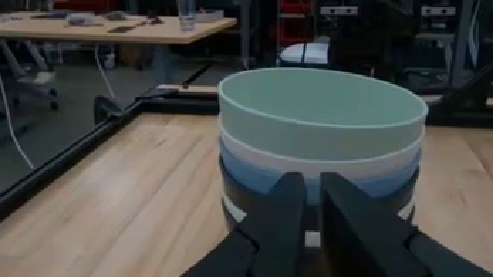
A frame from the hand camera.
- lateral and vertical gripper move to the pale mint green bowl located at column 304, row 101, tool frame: right 1.3 centimetres; down 6.9 centimetres
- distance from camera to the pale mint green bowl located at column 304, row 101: 40.5 centimetres
